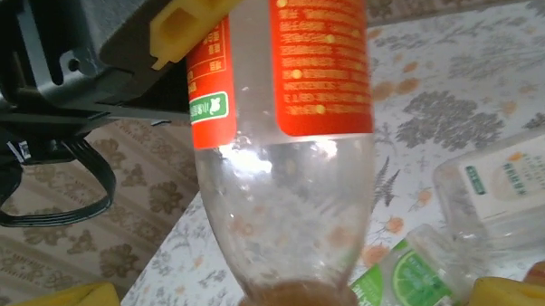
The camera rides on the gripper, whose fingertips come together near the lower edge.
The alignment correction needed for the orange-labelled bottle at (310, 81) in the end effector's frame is 0.4cm to the right and 5.2cm up.
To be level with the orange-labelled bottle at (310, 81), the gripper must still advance 2.0cm.
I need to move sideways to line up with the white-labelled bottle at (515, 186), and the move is 17.4cm to the right.
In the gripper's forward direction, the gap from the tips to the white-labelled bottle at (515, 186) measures 16.7cm.
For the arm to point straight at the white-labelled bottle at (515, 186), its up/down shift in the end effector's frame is 6.0cm down.
